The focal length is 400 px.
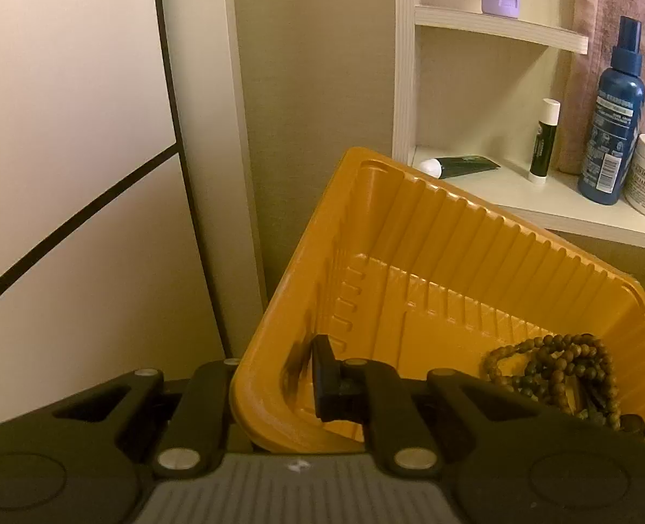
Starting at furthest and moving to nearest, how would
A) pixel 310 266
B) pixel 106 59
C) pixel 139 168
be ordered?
pixel 139 168 > pixel 106 59 > pixel 310 266

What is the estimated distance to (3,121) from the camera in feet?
0.587

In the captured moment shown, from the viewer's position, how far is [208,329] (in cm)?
49.7

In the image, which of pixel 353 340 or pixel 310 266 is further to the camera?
pixel 353 340

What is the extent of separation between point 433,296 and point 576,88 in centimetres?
21.9

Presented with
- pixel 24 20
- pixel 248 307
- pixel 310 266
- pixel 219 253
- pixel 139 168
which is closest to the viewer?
pixel 310 266

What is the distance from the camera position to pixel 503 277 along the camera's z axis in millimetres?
258

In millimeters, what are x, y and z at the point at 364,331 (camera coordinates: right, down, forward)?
(23, 38, 216)

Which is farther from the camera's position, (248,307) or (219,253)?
(248,307)

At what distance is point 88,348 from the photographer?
0.954ft

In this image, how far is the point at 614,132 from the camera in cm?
23.9

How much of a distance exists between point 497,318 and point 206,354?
37.3 centimetres

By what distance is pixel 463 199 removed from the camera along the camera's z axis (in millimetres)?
240

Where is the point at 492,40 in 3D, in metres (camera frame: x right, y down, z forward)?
(0.145, -0.183, 0.280)

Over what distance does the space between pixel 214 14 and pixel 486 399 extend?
342 millimetres

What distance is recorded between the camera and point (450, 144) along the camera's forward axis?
0.349m

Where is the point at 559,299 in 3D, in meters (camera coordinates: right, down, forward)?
(0.172, 0.029, 0.256)

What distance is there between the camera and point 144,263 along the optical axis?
0.351 metres

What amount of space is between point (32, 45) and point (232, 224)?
278mm

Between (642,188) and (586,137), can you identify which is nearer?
(642,188)

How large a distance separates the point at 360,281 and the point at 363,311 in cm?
2.4

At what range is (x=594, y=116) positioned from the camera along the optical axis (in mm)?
255
